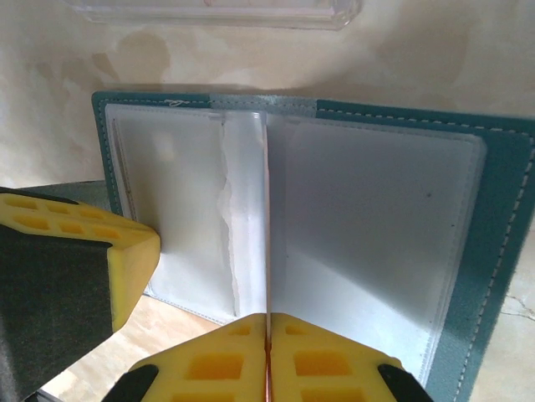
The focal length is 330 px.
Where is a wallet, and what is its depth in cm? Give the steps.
Location: (369, 222)
Endpoints: (155, 228), (515, 263)
Apparent span = sqrt((515 - 155)**2 + (263 - 228)**2) = 362 px
Physical span ~ 13.1 cm
Distance from the camera = focal length * physical span / apparent span = 330 * 13.1 / 362 = 11.9 cm
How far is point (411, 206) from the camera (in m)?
0.102
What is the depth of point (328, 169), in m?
0.109
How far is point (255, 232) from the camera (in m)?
0.124
